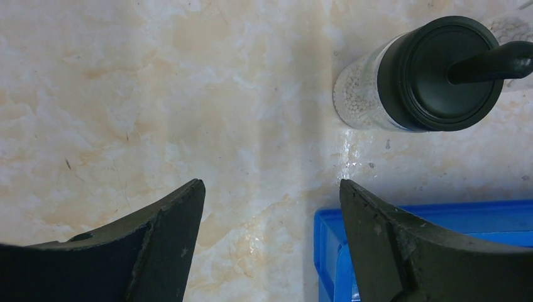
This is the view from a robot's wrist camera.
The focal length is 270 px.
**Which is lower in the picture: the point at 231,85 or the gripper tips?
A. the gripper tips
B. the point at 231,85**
A.

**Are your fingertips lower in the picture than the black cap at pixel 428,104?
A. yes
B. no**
A.

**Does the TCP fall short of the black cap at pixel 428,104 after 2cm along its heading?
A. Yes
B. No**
A.

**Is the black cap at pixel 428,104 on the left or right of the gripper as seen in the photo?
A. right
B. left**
A.

